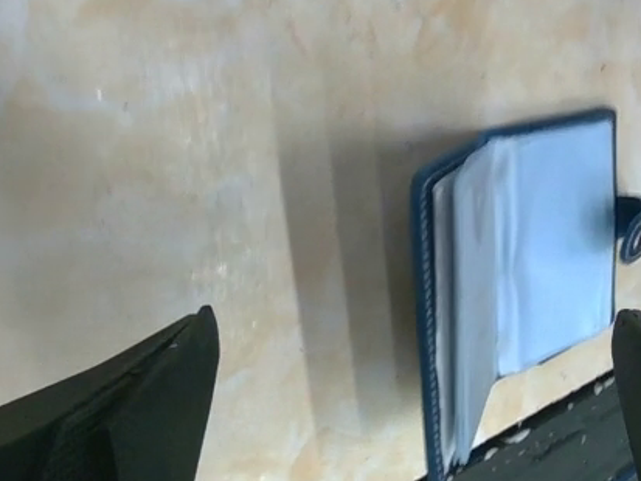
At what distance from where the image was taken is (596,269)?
28.3 cm

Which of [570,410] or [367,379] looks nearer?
[367,379]

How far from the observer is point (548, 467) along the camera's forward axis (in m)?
0.304

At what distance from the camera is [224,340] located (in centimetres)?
20.5

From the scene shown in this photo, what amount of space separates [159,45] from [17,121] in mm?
39

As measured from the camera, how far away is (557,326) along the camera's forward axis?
277 mm

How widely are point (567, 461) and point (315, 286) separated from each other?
178 mm

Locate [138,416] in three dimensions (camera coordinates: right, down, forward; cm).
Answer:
(-2.8, 2.8, 11.1)

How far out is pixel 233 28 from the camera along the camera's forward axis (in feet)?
0.620

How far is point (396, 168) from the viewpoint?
228 millimetres

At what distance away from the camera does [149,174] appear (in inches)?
7.26

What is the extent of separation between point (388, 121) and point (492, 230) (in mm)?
56

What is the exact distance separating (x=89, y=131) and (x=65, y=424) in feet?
0.332

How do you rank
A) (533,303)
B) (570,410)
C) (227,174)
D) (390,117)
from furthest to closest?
(570,410) > (533,303) > (390,117) > (227,174)

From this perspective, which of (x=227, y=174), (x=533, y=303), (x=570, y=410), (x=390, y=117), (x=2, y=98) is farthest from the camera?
(x=570, y=410)

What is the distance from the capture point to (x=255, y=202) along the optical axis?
0.203 m

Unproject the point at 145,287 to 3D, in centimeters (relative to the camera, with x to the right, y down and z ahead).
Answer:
(-4.7, 1.3, 19.0)

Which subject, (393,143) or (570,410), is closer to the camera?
(393,143)

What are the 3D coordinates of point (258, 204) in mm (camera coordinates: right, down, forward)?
(-18, -11, 203)

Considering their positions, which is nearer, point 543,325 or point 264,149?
point 264,149

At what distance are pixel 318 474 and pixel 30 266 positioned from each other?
118 mm

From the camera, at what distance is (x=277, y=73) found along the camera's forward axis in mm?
198
